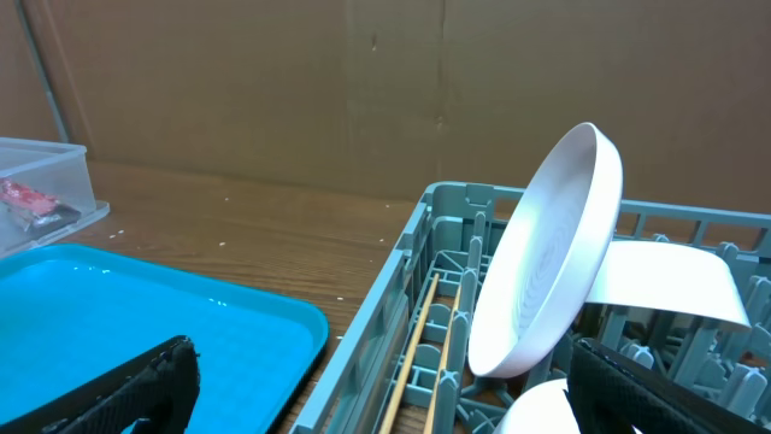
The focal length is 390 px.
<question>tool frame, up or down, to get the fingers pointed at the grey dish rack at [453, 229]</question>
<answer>Move down.</answer>
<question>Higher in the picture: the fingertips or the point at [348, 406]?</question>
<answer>In the picture, the fingertips appear higher than the point at [348, 406].</answer>
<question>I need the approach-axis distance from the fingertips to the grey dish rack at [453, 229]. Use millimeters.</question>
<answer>About 333 millimeters, forward only.</answer>
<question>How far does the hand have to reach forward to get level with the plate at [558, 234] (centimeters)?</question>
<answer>Still 19.0 centimeters.</answer>
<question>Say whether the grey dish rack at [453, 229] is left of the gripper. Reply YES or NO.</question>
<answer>NO</answer>
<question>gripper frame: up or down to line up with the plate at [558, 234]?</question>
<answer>You'd move down.</answer>
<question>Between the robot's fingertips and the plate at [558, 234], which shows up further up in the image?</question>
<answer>In the image, the plate at [558, 234] appears further up.</answer>
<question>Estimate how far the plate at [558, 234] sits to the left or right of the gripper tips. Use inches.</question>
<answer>Maybe 5.2 inches to the right.</answer>
